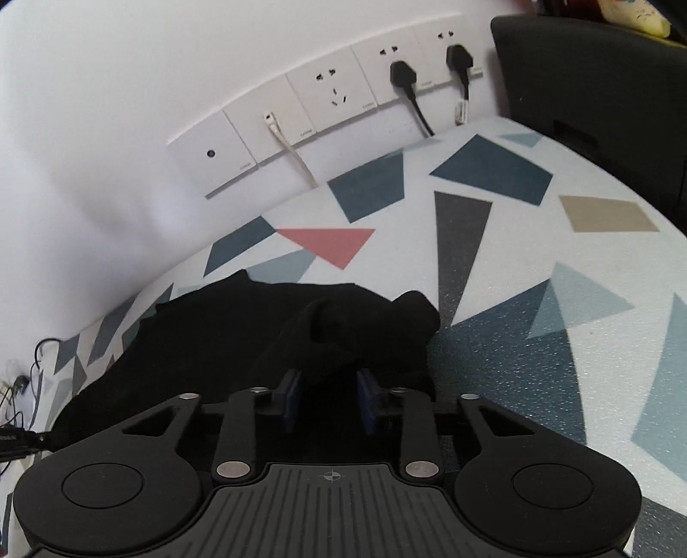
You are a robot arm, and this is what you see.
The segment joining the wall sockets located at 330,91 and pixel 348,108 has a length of 3.2 cm.
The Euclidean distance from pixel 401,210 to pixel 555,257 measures 14.8 cm.
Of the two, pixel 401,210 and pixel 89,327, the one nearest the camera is pixel 401,210.
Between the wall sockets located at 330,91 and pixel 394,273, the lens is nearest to pixel 394,273.
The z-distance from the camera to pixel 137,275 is 43.2 cm.
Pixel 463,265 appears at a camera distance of 21.8 cm.
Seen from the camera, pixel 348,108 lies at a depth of 34.3 cm.
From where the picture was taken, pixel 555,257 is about 18.5 cm away.
